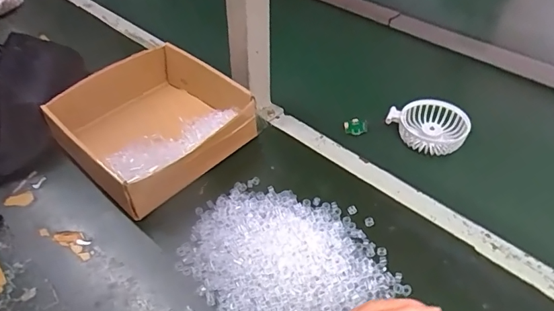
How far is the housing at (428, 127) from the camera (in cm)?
61.4
